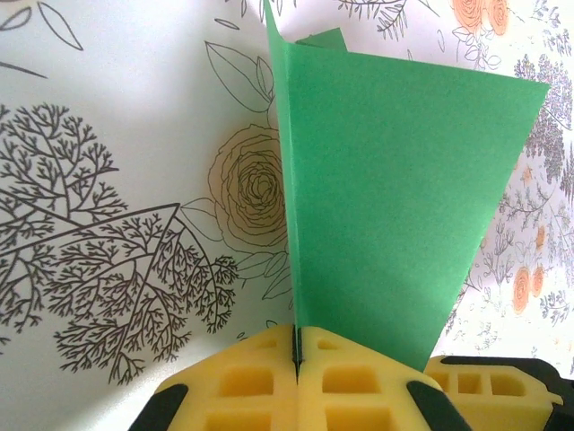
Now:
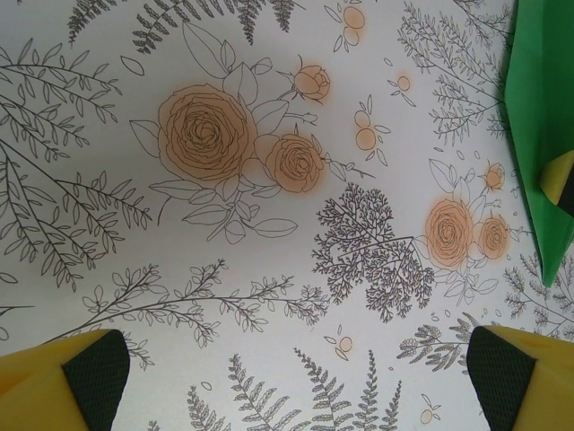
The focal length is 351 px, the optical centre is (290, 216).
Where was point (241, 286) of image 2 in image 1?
out of view
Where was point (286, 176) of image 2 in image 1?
out of view
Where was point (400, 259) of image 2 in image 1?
[149, 252]
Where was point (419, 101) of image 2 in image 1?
out of view
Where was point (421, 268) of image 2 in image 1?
[205, 260]
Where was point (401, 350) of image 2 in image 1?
hidden
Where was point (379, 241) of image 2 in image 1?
[82, 223]
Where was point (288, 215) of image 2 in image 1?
out of view
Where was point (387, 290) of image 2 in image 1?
[122, 320]
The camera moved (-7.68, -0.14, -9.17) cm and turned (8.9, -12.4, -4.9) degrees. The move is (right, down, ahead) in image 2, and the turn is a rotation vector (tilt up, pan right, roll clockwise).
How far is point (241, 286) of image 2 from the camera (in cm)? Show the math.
Match in image 1: out of view, so can't triangulate
Depth by eye ≈ 14.7 cm
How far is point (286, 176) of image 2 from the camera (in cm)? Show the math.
Match in image 1: out of view, so can't triangulate
Depth by eye ≈ 15.7 cm
